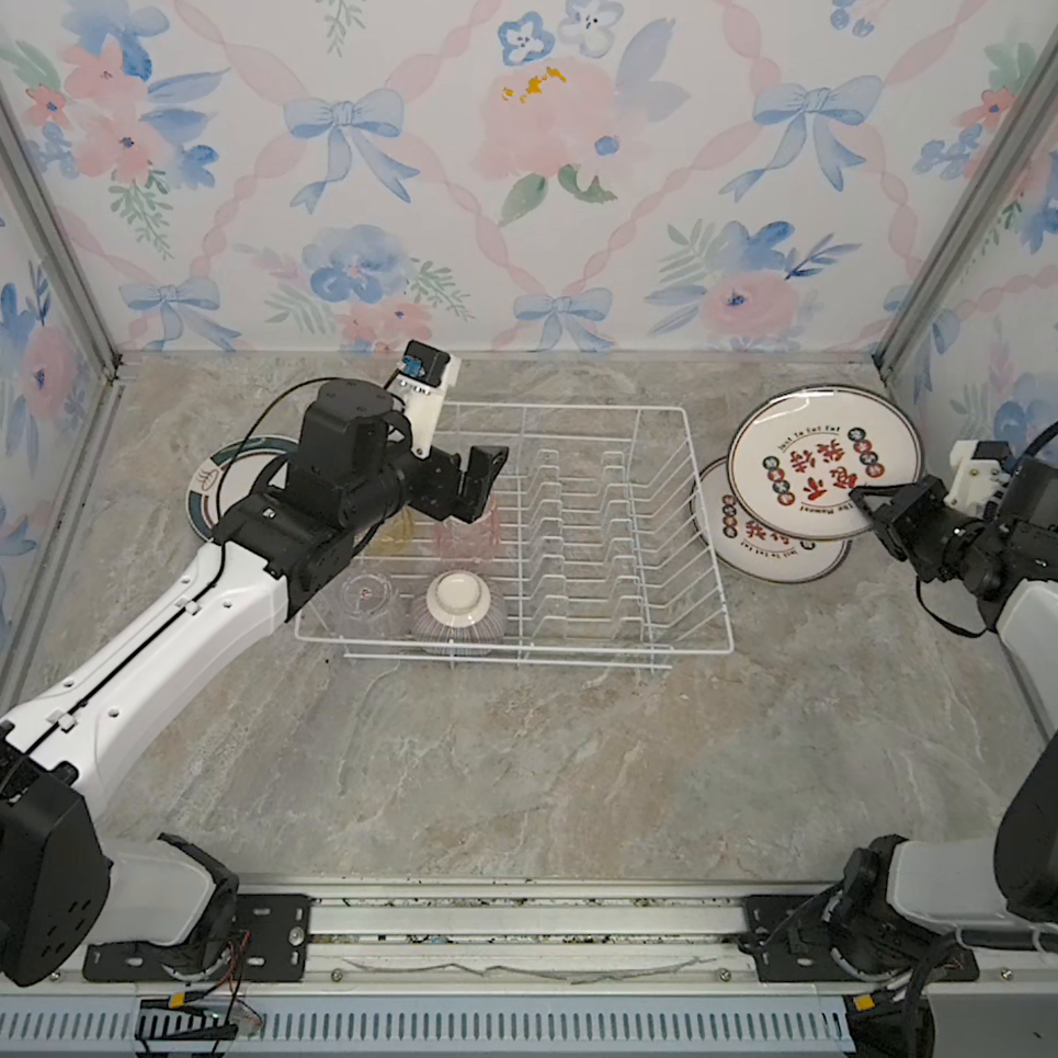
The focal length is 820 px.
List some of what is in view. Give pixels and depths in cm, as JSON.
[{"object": "clear glass cup", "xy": [365, 594], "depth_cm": 86.1}, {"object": "pink glass cup", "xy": [479, 539], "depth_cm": 93.9}, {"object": "yellow glass cup", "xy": [396, 538], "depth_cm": 97.8}, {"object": "white wire dish rack", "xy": [593, 544], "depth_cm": 102.5}, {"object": "striped ceramic bowl", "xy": [458, 600], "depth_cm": 89.3}]
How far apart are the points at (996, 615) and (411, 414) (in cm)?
48.6
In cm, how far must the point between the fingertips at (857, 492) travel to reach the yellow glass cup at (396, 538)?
51.6
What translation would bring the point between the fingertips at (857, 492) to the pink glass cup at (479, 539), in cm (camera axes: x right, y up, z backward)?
-40.5, -5.7, -5.8
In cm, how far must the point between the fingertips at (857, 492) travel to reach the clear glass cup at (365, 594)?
53.9
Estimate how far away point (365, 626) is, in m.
0.843
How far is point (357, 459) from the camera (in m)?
0.598
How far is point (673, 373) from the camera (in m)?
1.217
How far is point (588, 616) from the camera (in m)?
0.969
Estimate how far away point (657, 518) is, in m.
1.022
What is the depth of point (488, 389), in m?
1.203
